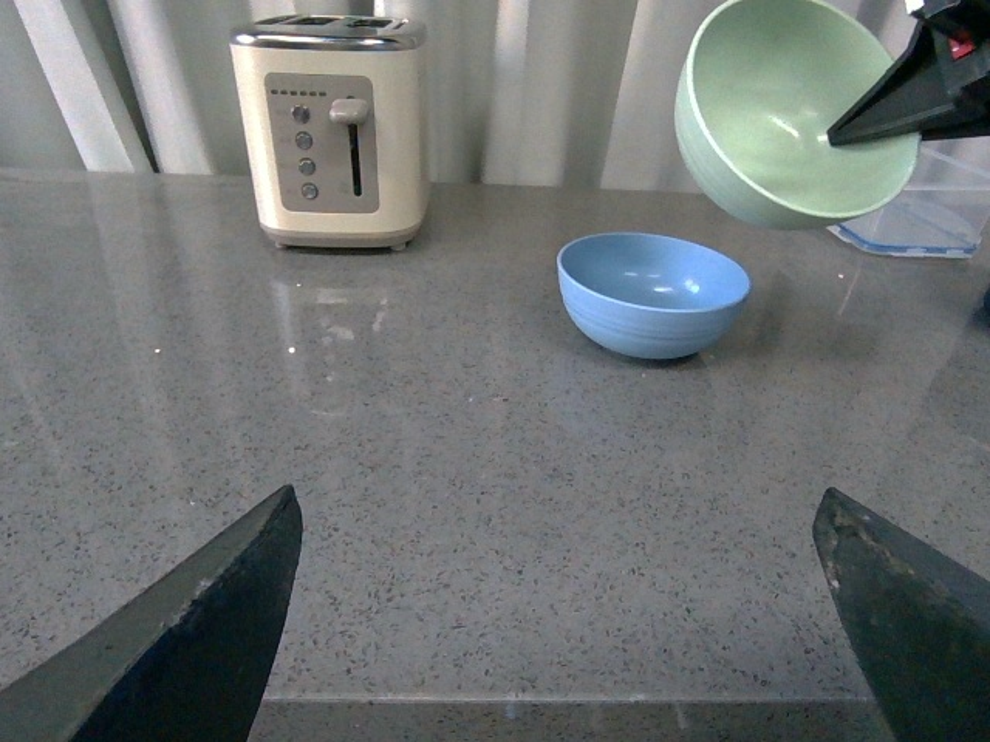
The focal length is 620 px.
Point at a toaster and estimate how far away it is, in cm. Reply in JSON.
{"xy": [331, 85], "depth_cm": 47.6}
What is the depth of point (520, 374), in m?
0.411
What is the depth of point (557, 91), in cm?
72.6
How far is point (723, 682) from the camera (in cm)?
23.3
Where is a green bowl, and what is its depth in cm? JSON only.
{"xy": [775, 68], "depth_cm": 38.6}
